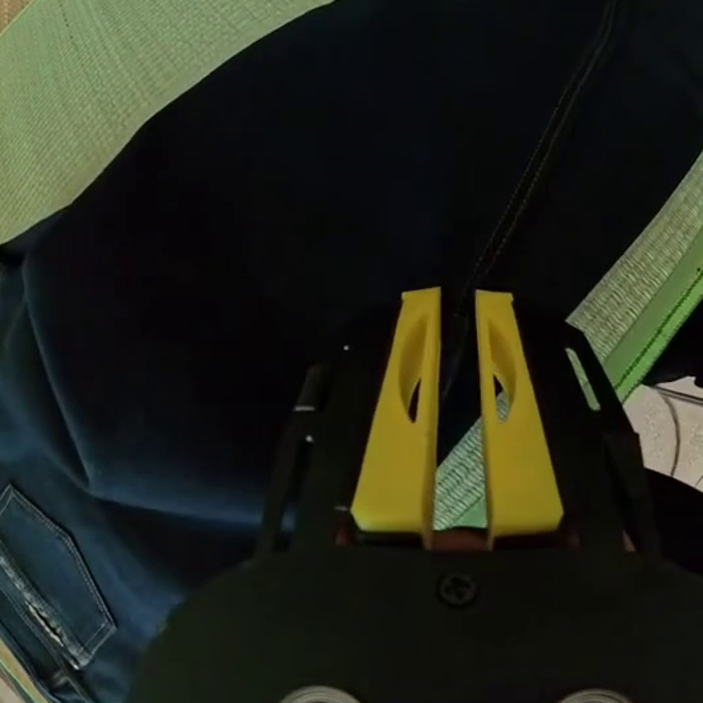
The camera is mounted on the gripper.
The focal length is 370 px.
whether the spot at (469, 156) is farther from the viewer than the spot at (681, 420)
Answer: no
Please compute the straight-line distance between the spot at (325, 134) and the spot at (681, 420). Give it in centimetres.
Answer: 135.1 cm
What's the distance to the spot at (196, 260) from the camera position in centimetres?
Answer: 26.5 cm
what depth is the spot at (325, 134) at
Give it in centimetres.
Answer: 24.9 cm
Estimate how far from the lens the spot at (587, 175) is. Give it in centimetres.
Answer: 22.4 cm
Estimate, in the real 3D scene, the distance from the spot at (469, 156) to the spot at (196, 260). Give it in centimetres.
Answer: 21.6 cm
Please tell me the depth of the spot at (588, 120) as seen from the camera. Give it in centimetres.
Answer: 21.9 cm
Depth reading at the spot at (156, 110) in centimetres?
Answer: 28.6 cm
